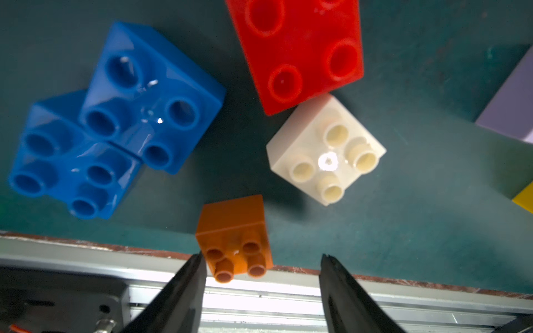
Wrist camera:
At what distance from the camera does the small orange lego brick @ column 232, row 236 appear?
The small orange lego brick @ column 232, row 236 sits 8.2 centimeters from the camera.
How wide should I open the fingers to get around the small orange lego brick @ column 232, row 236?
Measured across, the small orange lego brick @ column 232, row 236 comes to 3.0 centimeters.
